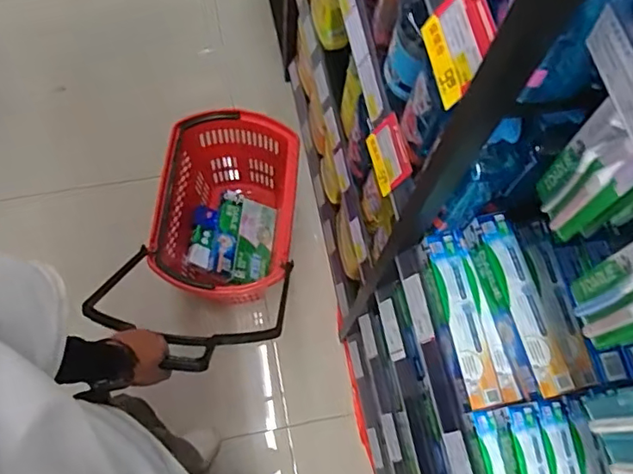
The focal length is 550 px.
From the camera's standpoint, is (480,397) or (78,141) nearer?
(480,397)

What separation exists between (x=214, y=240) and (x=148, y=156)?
0.717 meters

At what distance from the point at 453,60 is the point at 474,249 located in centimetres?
28.4

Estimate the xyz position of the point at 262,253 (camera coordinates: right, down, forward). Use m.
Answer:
(-0.144, 0.043, 1.457)

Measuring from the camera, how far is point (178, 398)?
1.353m

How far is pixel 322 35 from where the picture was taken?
1247 millimetres

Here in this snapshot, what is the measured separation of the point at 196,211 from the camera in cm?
143.2

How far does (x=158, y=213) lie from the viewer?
4.299 ft

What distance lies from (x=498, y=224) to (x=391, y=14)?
348 millimetres

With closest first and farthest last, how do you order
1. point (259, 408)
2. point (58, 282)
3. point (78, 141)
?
point (58, 282) → point (259, 408) → point (78, 141)

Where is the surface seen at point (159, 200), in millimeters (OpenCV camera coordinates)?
(-377, -89, 1315)

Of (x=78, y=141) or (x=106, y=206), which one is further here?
(x=78, y=141)

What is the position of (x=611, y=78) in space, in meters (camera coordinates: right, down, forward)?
(0.201, -0.108, 0.381)

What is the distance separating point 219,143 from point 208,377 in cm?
60.0

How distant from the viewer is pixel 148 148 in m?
1.970

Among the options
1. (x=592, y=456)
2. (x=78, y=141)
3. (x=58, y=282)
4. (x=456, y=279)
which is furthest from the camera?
(x=78, y=141)

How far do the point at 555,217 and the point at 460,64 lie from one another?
0.592 ft

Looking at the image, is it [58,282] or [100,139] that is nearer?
[58,282]

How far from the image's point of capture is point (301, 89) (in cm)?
168.5

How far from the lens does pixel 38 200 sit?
62.98 inches

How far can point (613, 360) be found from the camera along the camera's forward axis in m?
0.720

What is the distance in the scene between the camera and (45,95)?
70.31 inches

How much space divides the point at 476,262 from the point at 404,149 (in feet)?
0.627
